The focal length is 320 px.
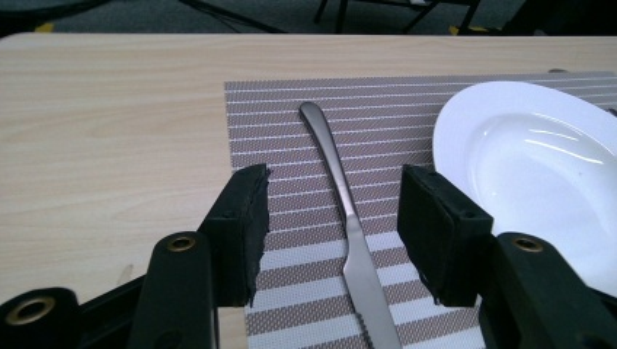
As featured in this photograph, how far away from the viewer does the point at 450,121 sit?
0.235 meters

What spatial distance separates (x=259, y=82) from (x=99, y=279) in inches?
7.32

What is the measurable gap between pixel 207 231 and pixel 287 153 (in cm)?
16.7

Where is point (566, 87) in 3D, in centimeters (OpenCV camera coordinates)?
(28.3, -9.5, 34.4)

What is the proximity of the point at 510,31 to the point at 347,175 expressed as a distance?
153.9 cm

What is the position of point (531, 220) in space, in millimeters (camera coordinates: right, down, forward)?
(165, 34, 231)

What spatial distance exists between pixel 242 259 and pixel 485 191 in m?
0.219

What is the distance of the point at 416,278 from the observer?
202 mm

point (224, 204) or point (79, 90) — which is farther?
point (79, 90)

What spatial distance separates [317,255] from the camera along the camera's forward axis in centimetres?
20.0

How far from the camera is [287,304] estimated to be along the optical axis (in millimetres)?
182

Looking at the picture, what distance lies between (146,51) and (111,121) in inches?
3.19

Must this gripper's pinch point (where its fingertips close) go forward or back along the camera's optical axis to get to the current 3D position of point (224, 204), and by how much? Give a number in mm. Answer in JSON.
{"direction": "back", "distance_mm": 33}

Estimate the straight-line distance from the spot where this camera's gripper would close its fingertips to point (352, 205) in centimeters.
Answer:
10.8

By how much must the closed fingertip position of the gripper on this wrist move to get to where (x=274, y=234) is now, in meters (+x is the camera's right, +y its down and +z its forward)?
(-0.031, 0.031, 0.089)

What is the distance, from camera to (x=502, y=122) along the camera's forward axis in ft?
0.853

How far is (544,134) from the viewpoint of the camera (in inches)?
10.58

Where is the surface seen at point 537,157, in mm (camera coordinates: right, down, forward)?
(194, -14, 265)

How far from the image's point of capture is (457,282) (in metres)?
0.075

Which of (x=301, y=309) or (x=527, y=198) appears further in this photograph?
(x=527, y=198)

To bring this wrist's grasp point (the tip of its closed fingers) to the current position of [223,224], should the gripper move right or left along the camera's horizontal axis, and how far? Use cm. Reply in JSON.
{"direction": "left", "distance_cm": 2.9}

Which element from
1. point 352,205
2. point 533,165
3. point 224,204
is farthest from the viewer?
point 533,165

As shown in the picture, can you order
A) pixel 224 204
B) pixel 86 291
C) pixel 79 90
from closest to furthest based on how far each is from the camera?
pixel 224 204 < pixel 86 291 < pixel 79 90

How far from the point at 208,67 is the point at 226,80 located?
22 millimetres

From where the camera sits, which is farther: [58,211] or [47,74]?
[47,74]

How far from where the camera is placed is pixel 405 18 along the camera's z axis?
4.943ft

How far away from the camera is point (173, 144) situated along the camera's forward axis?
22.7 centimetres
